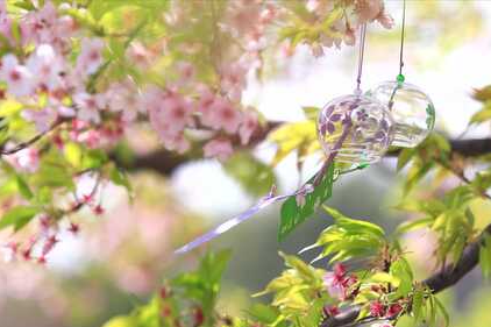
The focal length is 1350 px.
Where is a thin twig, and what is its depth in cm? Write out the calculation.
Location: (34, 137)
Edges: (1, 154), (69, 118)
Apparent span = sqrt((69 - 1)^2 + (154 - 118)^2) = 77 px
Real span: about 9.0 cm
Depth = focal length * real span / apparent span = 1350 * 9.0 / 77 = 157.8 cm
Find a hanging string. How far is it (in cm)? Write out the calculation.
Location: (361, 58)
Edges: (357, 93), (364, 23)
Apparent span = sqrt((364 - 357)^2 + (93 - 23)^2) = 70 px
Real span: about 7.2 cm
Depth = focal length * real span / apparent span = 1350 * 7.2 / 70 = 138.9 cm
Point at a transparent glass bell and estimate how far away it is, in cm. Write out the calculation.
Location: (355, 129)
Edges: (318, 119), (390, 137)
Apparent span = sqrt((390 - 318)^2 + (137 - 119)^2) = 74 px
Real span: about 7.3 cm
Depth = focal length * real span / apparent span = 1350 * 7.3 / 74 = 133.2 cm
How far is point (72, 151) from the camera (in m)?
1.707
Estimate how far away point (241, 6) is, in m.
1.514
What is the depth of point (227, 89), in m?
1.593
